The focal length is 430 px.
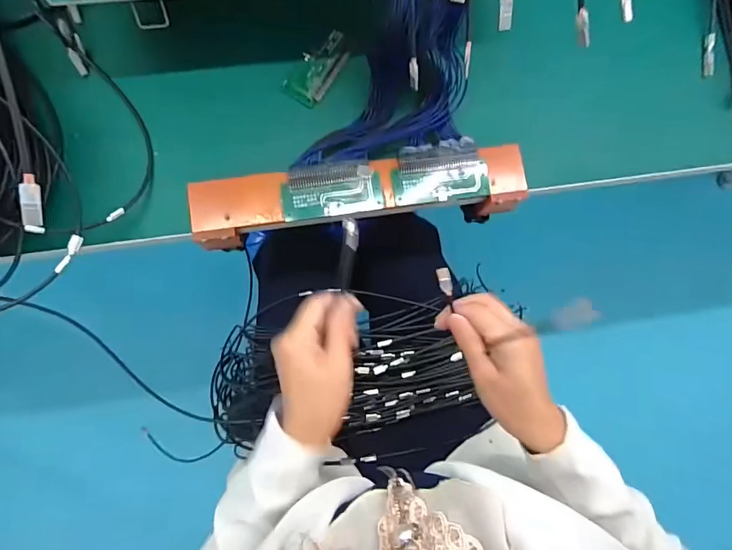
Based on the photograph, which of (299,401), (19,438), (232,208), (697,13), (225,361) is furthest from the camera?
(19,438)

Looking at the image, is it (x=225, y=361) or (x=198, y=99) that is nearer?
(x=198, y=99)

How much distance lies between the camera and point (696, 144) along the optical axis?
19.96 inches

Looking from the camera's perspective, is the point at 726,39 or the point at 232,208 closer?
the point at 232,208

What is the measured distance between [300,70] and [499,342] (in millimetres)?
340

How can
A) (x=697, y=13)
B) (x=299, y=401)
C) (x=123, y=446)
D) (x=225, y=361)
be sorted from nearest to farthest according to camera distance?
(x=299, y=401) → (x=697, y=13) → (x=225, y=361) → (x=123, y=446)

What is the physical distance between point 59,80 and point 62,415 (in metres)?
1.455

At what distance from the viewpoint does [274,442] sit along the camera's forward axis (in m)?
0.361

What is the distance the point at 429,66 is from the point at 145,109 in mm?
297

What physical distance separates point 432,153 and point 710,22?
355mm

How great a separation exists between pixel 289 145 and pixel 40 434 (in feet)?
5.182

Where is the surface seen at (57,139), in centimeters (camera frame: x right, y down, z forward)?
(-30.9, -13.6, 42.8)

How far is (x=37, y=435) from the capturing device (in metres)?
1.472

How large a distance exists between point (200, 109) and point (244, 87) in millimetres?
54

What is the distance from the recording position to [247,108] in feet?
1.577

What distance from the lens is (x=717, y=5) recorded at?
1.561 feet

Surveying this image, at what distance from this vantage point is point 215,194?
0.423 metres

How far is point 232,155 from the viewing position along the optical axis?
1.623 ft

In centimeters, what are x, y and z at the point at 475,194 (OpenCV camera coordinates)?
(11.3, -8.3, 44.0)

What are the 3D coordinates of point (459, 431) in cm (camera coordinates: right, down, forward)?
(10.5, 17.5, 48.1)

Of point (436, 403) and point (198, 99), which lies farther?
point (436, 403)

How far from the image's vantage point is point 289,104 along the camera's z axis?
48.3cm

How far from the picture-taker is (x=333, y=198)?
0.426 m
